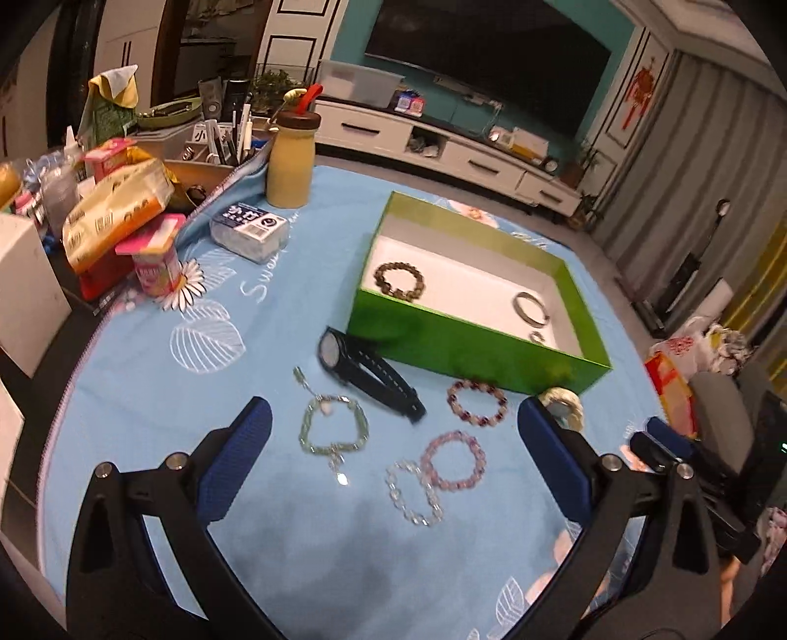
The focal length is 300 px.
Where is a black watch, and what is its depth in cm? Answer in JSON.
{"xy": [345, 356], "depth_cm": 23.6}
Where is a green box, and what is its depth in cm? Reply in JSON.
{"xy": [413, 334], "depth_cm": 25.2}
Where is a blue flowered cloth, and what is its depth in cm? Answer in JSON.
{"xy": [334, 565], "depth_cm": 14.6}
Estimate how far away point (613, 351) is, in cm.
41.5
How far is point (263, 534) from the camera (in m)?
0.148
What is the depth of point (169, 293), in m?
0.247
